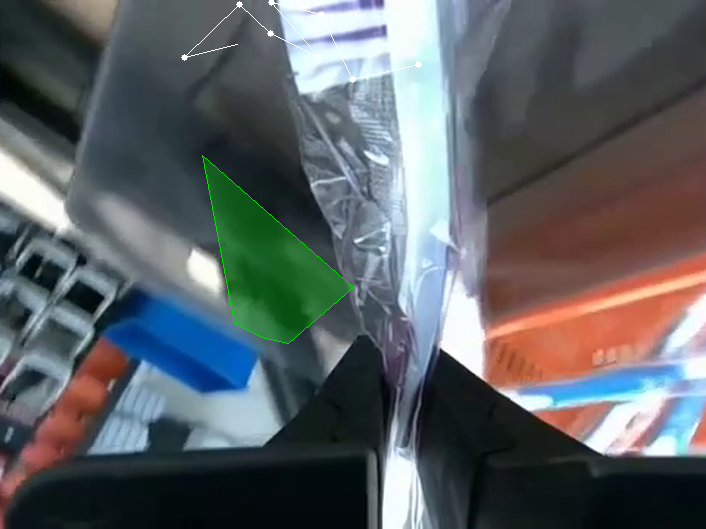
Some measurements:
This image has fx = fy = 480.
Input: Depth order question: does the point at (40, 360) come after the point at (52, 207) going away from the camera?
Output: yes
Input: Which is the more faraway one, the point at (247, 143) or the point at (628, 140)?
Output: the point at (247, 143)
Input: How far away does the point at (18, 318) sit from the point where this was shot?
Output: about 150.7 cm
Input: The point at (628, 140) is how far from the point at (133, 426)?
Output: about 234.8 cm
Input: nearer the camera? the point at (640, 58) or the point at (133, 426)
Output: the point at (640, 58)
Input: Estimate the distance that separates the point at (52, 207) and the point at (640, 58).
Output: about 32.9 cm
